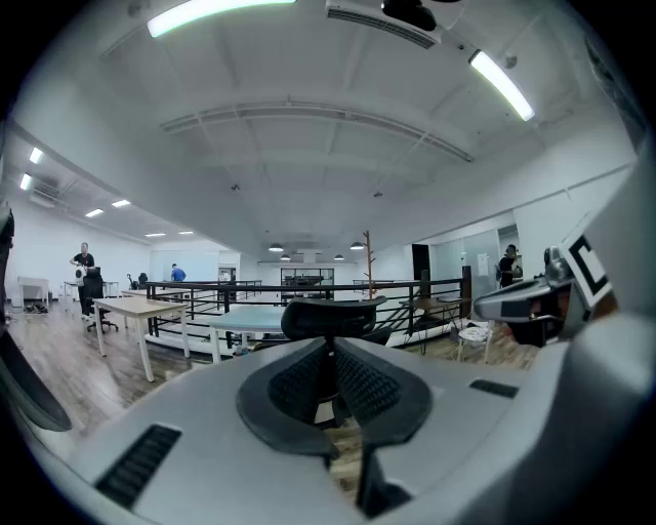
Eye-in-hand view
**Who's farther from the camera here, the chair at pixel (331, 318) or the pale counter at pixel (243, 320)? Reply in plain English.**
Of the chair at pixel (331, 318) and the pale counter at pixel (243, 320), the camera is farther from the pale counter.

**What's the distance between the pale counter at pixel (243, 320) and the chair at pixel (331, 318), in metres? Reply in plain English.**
The real-world distance between the pale counter at pixel (243, 320) and the chair at pixel (331, 318) is approximately 1.14 meters.

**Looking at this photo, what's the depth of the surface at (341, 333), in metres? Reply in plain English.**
The depth of the surface at (341, 333) is 0.45 meters.

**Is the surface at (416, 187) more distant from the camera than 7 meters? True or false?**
False.

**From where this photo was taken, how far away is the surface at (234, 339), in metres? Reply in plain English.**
In this image, the depth of the surface at (234, 339) is roughly 1.93 meters.

